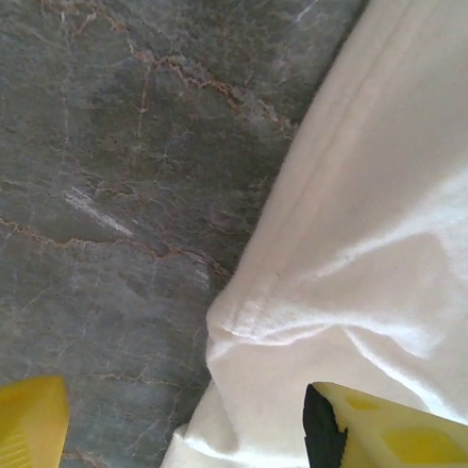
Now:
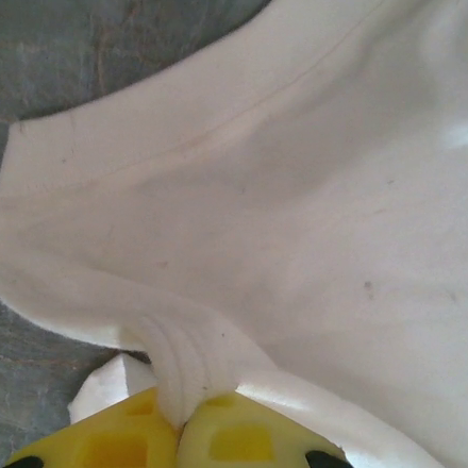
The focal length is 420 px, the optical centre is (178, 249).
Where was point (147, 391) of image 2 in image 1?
on the gripper
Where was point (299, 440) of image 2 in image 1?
on the gripper
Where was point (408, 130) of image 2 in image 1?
out of view
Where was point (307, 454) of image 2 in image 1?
on the gripper
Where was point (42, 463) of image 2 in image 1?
on the gripper
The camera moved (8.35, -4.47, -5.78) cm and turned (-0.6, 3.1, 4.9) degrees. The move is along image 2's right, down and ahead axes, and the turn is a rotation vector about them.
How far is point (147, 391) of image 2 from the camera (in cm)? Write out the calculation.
In image 1: it moves with the camera, so can't triangulate
Depth ≈ 8.5 cm
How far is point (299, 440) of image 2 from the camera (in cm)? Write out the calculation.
In image 1: it moves with the camera, so can't triangulate
Depth ≈ 6.5 cm
